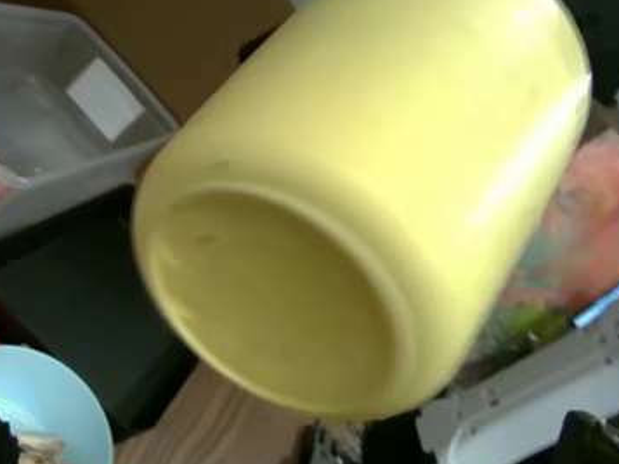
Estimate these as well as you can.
> Report the depth value at pixel (49, 56). Answer in inches. No need to be exact.
About 25 in.
> What's farther from the viewpoint: pixel (356, 388) or pixel (590, 298)?
Pixel (590, 298) is more distant.
> What depth would a depth sensor at the camera report for pixel (103, 335)? Answer in inches. No need to be exact.
19 in from the camera.
> Pixel (4, 116) — depth? Answer in inches. No need to be exact.
It's about 23 in away.
> distance from camera to pixel (545, 310)? Answer in inches. No need to be exact.
I'd estimate 98 in.
